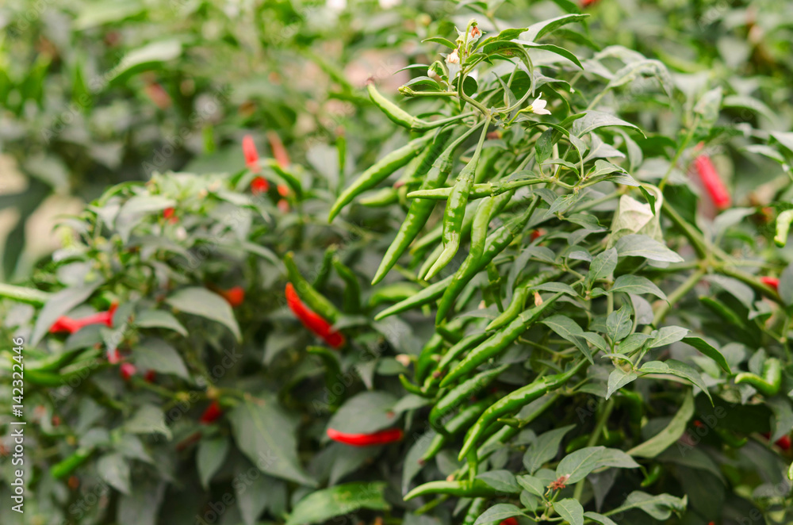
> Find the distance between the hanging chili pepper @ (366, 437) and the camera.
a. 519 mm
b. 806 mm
a
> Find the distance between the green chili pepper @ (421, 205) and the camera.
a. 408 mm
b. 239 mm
a
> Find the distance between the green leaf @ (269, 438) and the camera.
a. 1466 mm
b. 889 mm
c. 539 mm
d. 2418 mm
c
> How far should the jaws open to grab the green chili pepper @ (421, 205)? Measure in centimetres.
1.1 cm
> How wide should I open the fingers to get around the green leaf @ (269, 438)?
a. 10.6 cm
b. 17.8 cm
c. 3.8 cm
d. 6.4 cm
c
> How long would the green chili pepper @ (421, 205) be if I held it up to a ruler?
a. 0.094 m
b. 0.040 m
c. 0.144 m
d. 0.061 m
a
